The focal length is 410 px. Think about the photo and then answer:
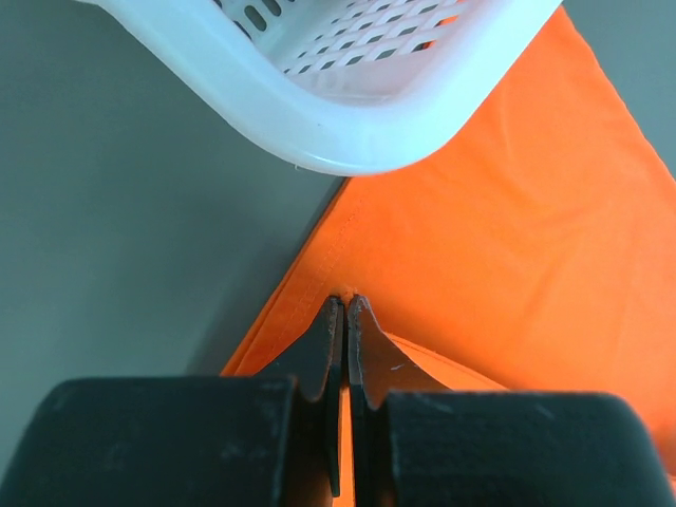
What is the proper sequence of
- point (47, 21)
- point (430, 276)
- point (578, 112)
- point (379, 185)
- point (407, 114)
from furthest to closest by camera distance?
point (578, 112) > point (430, 276) > point (379, 185) > point (47, 21) > point (407, 114)

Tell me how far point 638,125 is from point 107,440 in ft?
1.277

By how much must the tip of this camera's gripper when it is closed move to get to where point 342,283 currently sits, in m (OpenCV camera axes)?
(-0.001, -0.005, 0.051)

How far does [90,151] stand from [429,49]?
12.3cm

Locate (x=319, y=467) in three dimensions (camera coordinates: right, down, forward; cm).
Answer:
(-0.4, 3.2, 6.2)

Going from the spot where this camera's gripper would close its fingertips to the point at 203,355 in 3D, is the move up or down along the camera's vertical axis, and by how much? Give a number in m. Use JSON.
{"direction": "down", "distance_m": 0.024}

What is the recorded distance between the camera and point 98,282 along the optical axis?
0.152 m

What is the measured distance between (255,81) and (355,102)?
0.025 metres

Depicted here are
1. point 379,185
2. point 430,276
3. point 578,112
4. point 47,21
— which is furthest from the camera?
point 578,112

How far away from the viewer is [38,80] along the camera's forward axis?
13.8 cm

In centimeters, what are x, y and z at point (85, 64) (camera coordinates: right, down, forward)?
(-9.1, -6.7, 14.4)

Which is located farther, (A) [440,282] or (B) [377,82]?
(A) [440,282]

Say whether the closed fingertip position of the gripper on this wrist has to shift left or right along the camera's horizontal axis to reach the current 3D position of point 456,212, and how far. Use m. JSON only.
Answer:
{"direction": "right", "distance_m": 0.063}

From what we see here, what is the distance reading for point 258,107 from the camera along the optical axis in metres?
0.072

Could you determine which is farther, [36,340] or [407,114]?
[36,340]

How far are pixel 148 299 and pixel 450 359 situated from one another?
0.166m

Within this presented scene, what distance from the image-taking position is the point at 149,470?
30mm

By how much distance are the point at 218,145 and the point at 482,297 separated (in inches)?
6.81

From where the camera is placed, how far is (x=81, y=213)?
0.484ft

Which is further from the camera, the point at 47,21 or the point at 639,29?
the point at 639,29

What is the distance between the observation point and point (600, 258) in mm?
307

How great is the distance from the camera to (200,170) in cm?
16.6

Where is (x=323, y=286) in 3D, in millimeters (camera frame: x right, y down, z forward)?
(-9, 15, 196)

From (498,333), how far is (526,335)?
1.12 inches

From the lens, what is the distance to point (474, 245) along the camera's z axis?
242mm

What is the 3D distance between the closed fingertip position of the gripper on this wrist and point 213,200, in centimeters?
7.1

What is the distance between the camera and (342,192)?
19.6cm
